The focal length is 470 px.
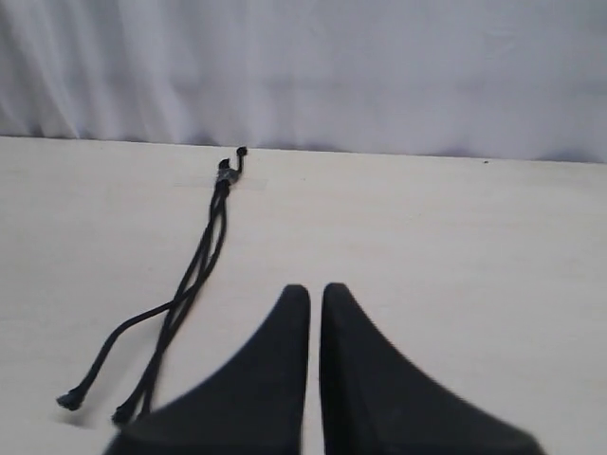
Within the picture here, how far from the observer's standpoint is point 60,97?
0.79 m

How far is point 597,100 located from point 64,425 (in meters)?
0.73

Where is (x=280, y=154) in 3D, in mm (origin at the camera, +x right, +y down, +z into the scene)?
(-36, -90, 764)

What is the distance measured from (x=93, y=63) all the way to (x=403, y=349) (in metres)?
0.63

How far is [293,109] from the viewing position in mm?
733

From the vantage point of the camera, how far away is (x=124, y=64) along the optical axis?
0.73 meters

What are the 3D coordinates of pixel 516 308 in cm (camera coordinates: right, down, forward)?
(21.6, 10.0, 47.5)

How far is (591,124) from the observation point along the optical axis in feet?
2.20

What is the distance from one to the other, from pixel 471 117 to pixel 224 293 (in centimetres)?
44.6

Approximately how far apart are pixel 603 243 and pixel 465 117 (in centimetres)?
25.2

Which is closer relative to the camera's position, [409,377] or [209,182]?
[409,377]

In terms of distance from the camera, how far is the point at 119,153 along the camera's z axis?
2.570 feet

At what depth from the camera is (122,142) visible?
81.6 cm

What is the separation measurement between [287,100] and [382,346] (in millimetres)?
670

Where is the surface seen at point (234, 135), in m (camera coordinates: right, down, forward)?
(-0.113, -0.123, 0.779)

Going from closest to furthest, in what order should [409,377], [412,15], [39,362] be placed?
[409,377]
[39,362]
[412,15]

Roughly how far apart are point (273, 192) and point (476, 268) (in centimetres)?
29.0

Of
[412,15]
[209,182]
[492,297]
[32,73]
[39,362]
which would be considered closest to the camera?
[39,362]

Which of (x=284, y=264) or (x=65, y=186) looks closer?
(x=284, y=264)

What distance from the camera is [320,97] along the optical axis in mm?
713

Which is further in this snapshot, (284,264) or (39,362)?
(284,264)

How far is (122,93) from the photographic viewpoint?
76.4cm

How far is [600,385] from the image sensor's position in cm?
40.1
